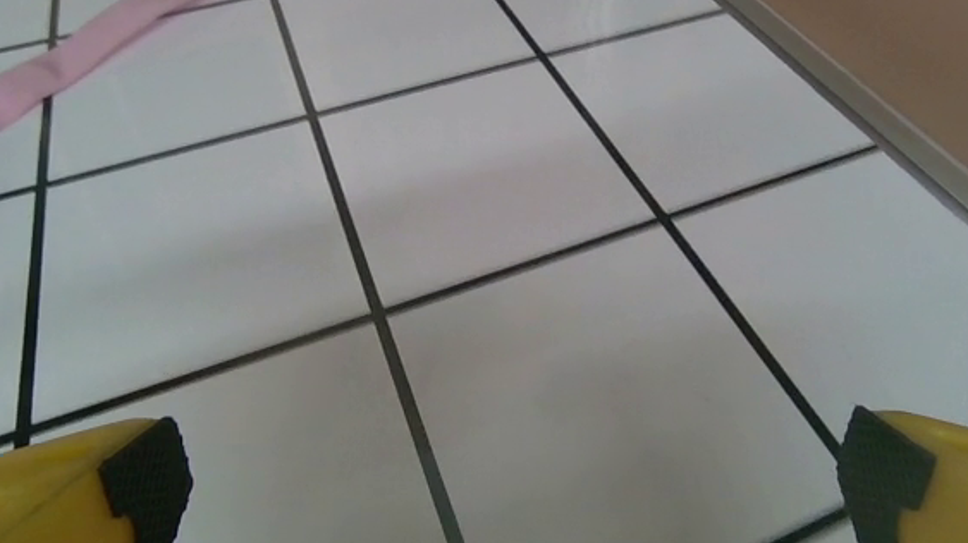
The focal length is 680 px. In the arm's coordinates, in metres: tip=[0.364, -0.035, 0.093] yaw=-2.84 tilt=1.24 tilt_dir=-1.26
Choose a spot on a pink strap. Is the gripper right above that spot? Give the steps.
Pink strap: pixel (121, 42)
Going straight down, the gripper lands: below the picture
Offset right in the picture: about -0.173 m
Offset up in the picture: about 0.222 m
Picture right, in the arm's axes = (cos(yaw), sin(yaw)) = (cos(-2.84), sin(-2.84)) = (-0.955, -0.297)
Picture up, in the arm's axes = (-sin(yaw), cos(yaw)) = (0.297, -0.955)
Move = offset right * picture right + offset up * picture up = -0.173 * (-0.955, -0.297) + 0.222 * (0.297, -0.955) = (0.231, -0.161) m
New position = tip + move = (0.364, -0.035) + (0.231, -0.161) = (0.595, -0.196) m
Length of the move = sqrt(0.231^2 + (-0.161)^2) = 0.282 m
Lined up (within 0.02 m)? 0.282 >= 0.02, so no
